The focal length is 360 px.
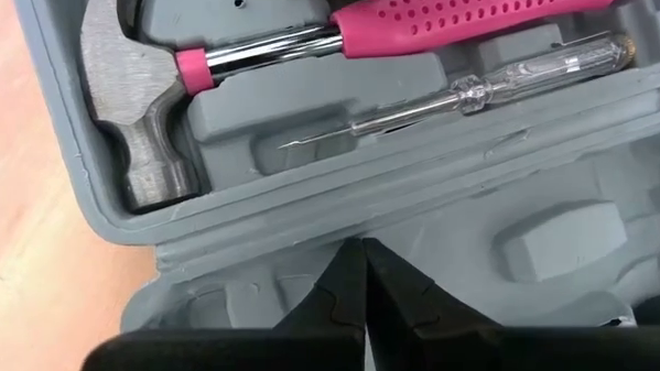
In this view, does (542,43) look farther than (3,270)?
Yes

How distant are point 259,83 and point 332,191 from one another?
3.7 cm

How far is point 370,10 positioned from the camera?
109mm

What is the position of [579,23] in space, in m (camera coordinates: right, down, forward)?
(0.089, -0.058, 0.129)

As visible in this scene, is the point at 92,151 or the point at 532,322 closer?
the point at 92,151

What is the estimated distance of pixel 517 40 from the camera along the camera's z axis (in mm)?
120

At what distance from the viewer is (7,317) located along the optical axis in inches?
3.86

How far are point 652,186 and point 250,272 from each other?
15.4 centimetres

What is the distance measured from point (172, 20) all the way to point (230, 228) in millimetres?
63

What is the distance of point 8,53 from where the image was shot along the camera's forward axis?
0.100m

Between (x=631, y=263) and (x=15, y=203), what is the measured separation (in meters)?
0.213

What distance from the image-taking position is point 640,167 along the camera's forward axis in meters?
0.138

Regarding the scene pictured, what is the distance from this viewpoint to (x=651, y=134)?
0.125 metres

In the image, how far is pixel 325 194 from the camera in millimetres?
106

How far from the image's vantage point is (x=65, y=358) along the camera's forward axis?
0.100 meters

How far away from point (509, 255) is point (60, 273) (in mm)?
145

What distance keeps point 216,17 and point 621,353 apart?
11.6cm

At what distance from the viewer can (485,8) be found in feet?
0.369

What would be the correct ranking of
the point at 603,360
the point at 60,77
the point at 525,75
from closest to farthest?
the point at 603,360, the point at 60,77, the point at 525,75

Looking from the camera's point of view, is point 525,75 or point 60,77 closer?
point 60,77

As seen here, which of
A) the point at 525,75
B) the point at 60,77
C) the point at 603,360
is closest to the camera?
the point at 603,360

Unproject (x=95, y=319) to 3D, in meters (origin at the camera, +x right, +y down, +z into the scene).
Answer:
(-0.068, 0.039, 0.101)

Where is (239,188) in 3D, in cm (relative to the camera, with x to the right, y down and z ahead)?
(-2.6, 0.1, 10.1)
